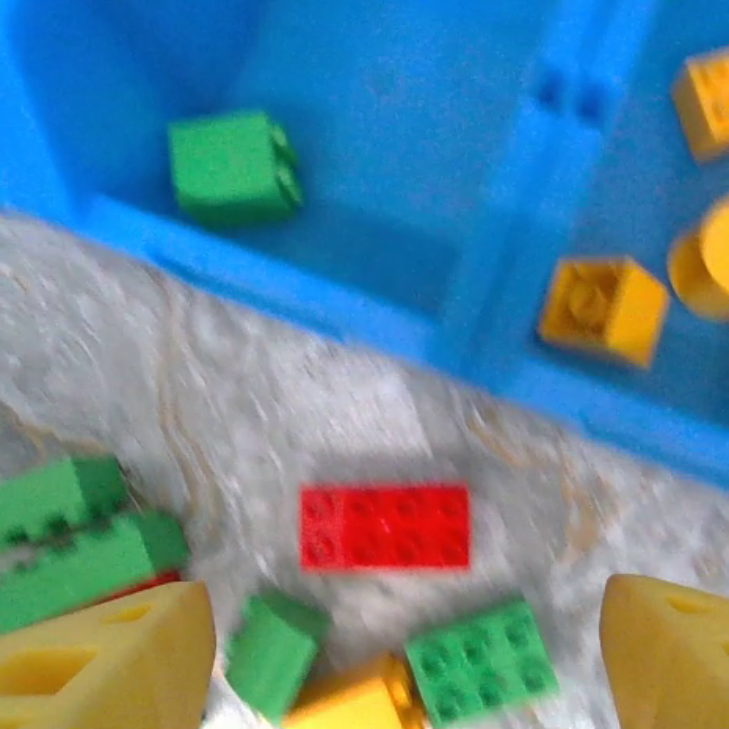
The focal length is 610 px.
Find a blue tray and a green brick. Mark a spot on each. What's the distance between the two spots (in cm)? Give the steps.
Blue tray: pixel (502, 298), depth: about 16.5 cm
Green brick: pixel (231, 165), depth: about 22.8 cm
Difference across the image: about 10.8 cm
Depth difference = 22.8 - 16.5 = 6.3 cm
Total distance = sqrt(difference across the image^2 + depth difference^2) = sqrt(10.8^2 + 6.3^2) = 12.5 cm
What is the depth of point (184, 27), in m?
0.211
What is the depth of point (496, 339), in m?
0.180
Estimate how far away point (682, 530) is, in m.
0.237
